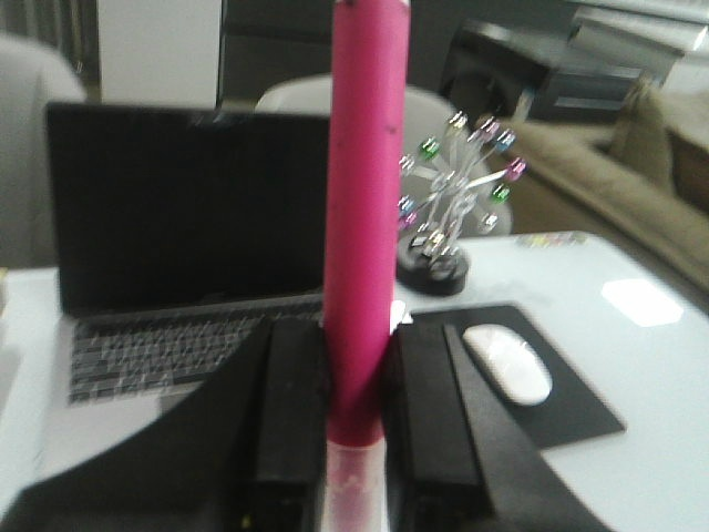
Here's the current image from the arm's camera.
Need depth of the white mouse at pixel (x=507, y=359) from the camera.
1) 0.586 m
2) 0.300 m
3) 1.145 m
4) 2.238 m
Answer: 1
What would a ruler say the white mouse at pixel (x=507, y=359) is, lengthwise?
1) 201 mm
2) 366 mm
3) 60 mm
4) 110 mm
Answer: 4
